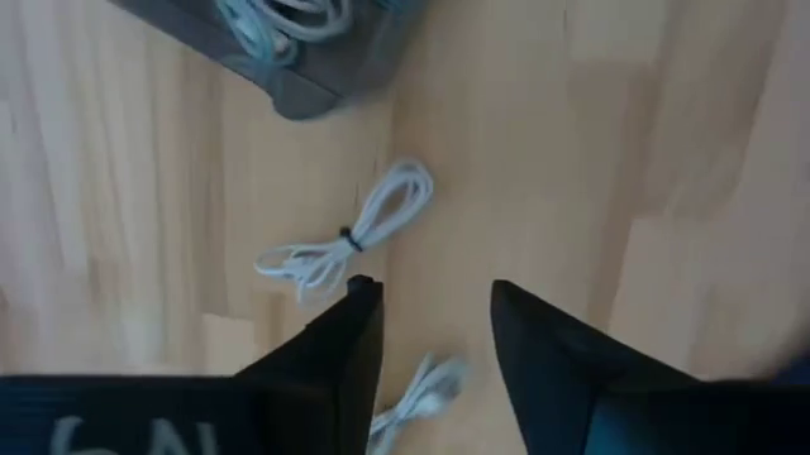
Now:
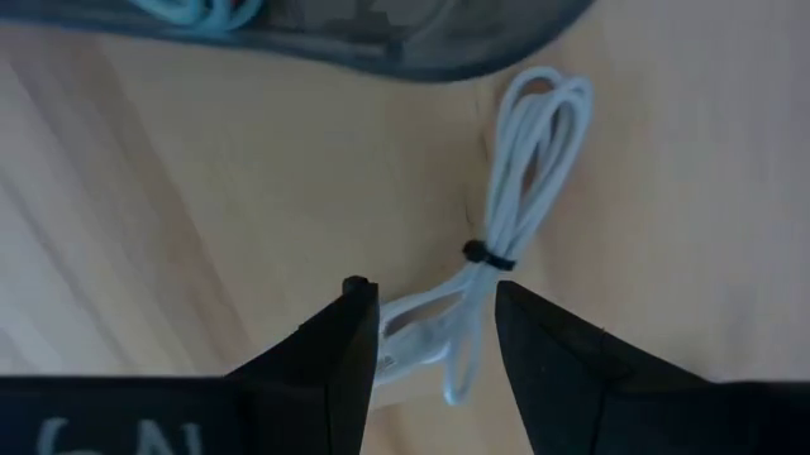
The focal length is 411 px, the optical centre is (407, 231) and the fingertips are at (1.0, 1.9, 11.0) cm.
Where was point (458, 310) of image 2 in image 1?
[325, 261]
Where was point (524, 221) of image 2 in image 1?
[375, 230]
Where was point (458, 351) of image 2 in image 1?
[312, 279]
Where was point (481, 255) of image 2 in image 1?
[347, 236]
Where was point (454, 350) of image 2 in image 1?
[311, 278]
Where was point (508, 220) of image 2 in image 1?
[365, 224]
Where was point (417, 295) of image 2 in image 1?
[310, 245]
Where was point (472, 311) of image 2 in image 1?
[331, 264]
